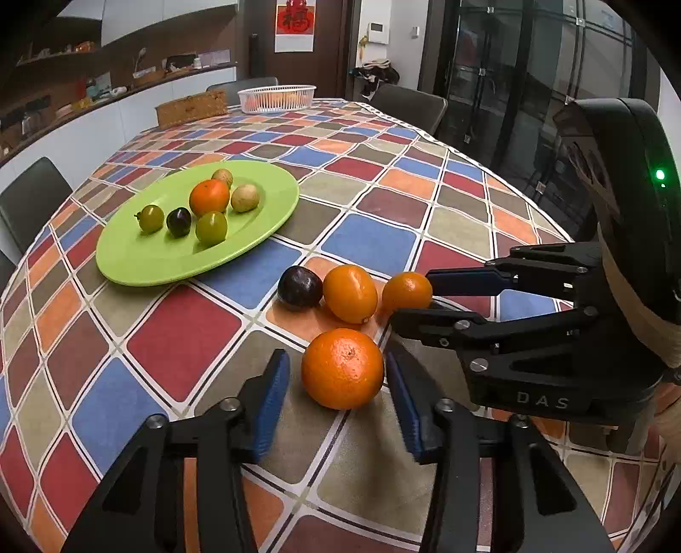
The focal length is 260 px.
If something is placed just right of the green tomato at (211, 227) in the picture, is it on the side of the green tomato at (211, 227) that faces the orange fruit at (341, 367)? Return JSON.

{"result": "yes"}

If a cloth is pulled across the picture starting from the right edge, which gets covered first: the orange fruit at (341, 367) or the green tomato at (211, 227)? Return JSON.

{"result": "the orange fruit"}

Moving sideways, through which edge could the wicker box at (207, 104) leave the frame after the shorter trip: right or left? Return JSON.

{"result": "left"}

